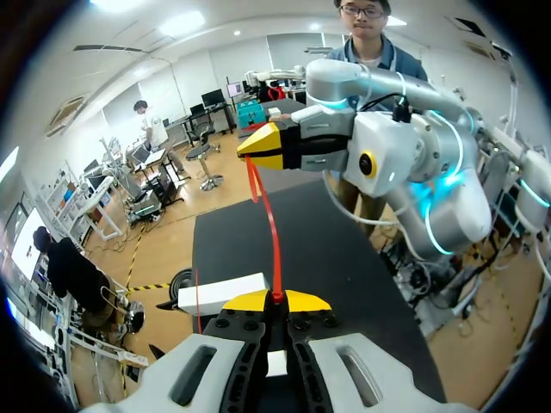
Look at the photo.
[request] Say whether the point at (151, 171) sits closer to the lens than the white box near (221, 292) does.
[reply] nope
[request] Say whether the point at (243, 136) sits closer to the lens than the point at (302, 212) does.
[reply] nope
[request] Say whether the point at (228, 167) sits closer to the lens than the point at (382, 235) does.
[reply] nope
